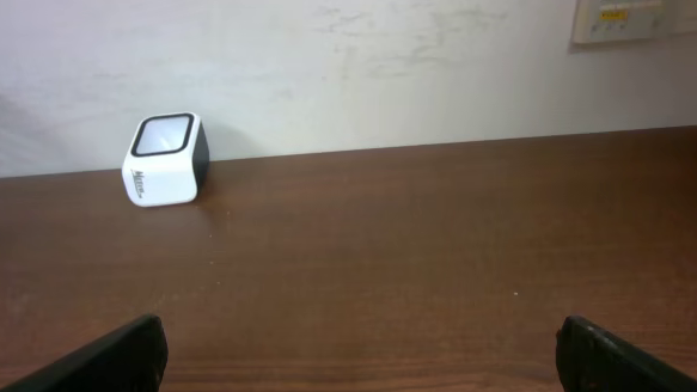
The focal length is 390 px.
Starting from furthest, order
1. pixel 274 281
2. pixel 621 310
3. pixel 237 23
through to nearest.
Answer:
pixel 237 23 → pixel 274 281 → pixel 621 310

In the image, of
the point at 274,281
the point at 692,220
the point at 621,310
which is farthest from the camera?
the point at 692,220

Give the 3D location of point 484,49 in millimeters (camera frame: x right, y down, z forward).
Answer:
(199, -214, 559)

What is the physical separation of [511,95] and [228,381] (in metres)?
0.55

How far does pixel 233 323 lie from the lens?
32.9 cm

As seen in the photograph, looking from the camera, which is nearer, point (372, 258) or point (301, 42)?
point (372, 258)

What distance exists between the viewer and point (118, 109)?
0.60 meters

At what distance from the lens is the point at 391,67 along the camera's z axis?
571 millimetres

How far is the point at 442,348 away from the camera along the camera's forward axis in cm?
29.0

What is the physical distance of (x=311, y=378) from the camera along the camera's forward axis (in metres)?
0.28

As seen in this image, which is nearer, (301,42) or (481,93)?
(301,42)

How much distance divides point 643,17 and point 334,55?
44.3 cm

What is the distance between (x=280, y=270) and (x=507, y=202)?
10.88 inches

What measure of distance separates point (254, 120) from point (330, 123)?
120mm

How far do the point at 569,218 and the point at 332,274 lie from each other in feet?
0.88

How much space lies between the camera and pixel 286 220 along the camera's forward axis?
1.527ft

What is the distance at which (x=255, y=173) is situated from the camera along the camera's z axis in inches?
22.98

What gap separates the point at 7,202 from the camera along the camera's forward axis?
56.8cm

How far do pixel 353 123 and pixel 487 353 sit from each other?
416mm

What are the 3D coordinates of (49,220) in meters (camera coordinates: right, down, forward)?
(-0.392, 0.032, 0.512)

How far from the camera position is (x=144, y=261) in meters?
0.42

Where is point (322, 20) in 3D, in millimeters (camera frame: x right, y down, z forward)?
(-36, -244, 539)

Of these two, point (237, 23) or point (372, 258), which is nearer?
point (372, 258)
